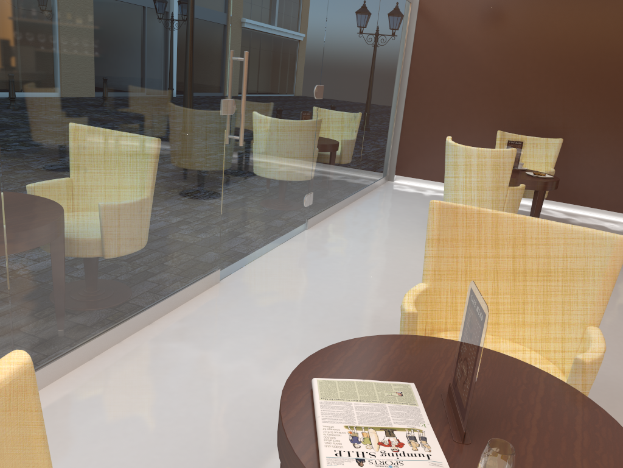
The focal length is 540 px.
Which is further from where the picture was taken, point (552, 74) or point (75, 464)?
point (552, 74)

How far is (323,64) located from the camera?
15.9 feet

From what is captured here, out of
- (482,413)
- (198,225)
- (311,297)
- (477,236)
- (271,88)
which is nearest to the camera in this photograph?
(482,413)

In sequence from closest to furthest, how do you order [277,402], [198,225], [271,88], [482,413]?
[482,413], [277,402], [198,225], [271,88]

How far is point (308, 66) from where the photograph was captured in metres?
4.53

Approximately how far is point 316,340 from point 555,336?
1361 millimetres

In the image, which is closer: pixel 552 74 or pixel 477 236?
pixel 477 236

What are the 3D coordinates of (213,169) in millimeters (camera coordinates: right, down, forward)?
(-625, -412, 3431)

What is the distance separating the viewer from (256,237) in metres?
4.23

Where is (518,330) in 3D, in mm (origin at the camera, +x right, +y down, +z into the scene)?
(868, 405, 2267)

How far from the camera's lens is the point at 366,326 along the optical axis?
3.33 meters

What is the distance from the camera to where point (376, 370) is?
5.01 feet

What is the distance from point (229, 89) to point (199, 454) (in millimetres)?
2209

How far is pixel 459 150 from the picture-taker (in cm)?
474

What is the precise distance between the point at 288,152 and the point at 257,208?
64 cm

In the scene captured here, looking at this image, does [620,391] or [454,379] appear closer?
[454,379]

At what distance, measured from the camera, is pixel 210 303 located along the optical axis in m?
3.44

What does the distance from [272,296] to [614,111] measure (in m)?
5.56

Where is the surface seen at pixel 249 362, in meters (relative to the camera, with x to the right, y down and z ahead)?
(-0.32, 0.67, 2.79)

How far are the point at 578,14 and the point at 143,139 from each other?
627 cm

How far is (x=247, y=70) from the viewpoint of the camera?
3463 mm

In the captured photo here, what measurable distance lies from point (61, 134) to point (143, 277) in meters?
0.97

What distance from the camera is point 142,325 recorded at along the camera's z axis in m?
3.03
